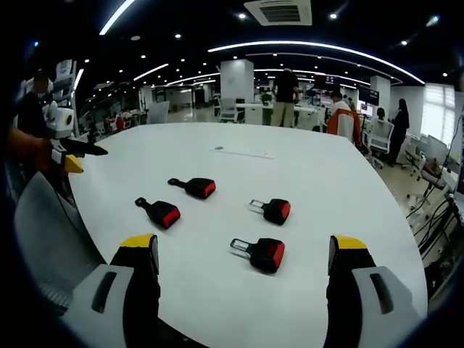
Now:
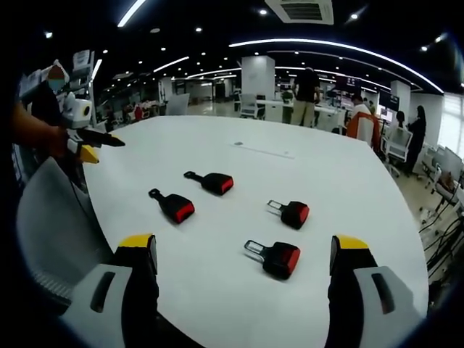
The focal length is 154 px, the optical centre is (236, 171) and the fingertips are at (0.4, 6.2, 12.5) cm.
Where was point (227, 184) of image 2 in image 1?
[209, 188]
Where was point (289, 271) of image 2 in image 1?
[276, 264]
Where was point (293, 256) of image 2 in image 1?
[278, 250]
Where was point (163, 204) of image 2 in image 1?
[150, 212]
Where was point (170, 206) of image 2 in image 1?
[156, 213]
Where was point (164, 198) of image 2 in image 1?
[151, 205]
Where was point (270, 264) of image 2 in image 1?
[256, 259]
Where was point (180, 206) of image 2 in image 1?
[167, 212]
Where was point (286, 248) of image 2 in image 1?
[270, 243]
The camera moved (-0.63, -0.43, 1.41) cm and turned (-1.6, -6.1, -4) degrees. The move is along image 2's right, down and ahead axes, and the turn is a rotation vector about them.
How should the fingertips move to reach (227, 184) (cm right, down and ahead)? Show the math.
Same point in image 1: (209, 188)
Lens distortion: small
Corrected for the turn = (209, 188) rotated by (1.6, 6.1, 4) degrees = (225, 182)
Disparity in x = 225 - 227 = -2 px, too small to triangulate
Depth by eye ≈ 37.4 cm
Right of the camera ≈ -2.4 cm
Down from the camera ≈ 3.3 cm
Offset = (right, down, depth) - fingertips = (-2.4, 3.3, 37.4) - (0.4, 6.2, 12.5) = (-2.8, -2.9, 24.9) cm
Between the fingers? no
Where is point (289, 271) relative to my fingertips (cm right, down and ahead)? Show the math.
Same point in image 1: (276, 264)
Lens distortion: too large to triangulate
Depth by eye ≈ 17.4 cm
Right of the camera ≈ 7.4 cm
Down from the camera ≈ 14.2 cm
Offset = (right, down, depth) - fingertips = (7.4, 14.2, 17.4) - (0.4, 6.2, 12.5) = (7.0, 8.0, 4.9) cm
Between the fingers? no
